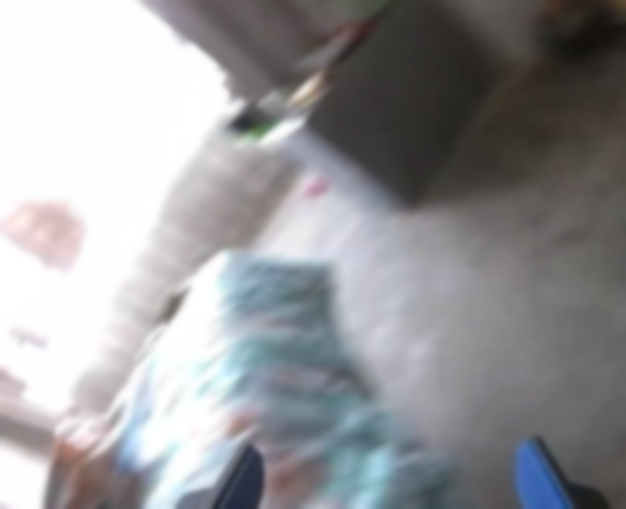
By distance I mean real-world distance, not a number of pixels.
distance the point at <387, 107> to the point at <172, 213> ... 158 cm
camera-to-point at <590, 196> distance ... 73 cm
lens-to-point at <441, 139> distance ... 125 cm
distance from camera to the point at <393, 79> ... 117 cm
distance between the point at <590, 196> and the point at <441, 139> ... 59 cm
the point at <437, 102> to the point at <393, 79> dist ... 16 cm
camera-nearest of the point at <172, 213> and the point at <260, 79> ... The point at <260, 79>
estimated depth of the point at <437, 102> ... 123 cm
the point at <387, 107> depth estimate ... 118 cm
